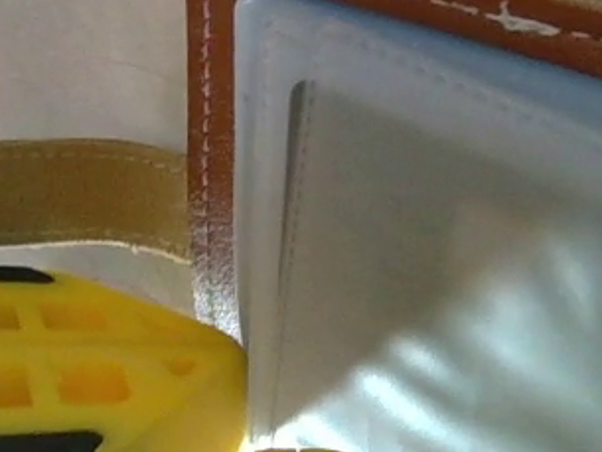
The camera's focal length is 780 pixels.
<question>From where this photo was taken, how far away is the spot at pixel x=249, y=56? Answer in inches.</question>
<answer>3.9in</answer>
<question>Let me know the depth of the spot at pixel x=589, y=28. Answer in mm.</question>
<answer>75mm</answer>
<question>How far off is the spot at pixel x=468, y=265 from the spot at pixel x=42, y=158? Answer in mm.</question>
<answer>75mm</answer>
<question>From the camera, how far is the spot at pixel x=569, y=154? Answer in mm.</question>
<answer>77mm</answer>
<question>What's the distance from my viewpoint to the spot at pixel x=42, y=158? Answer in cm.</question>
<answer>12.8cm</answer>
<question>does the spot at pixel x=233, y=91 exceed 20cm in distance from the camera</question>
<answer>no</answer>
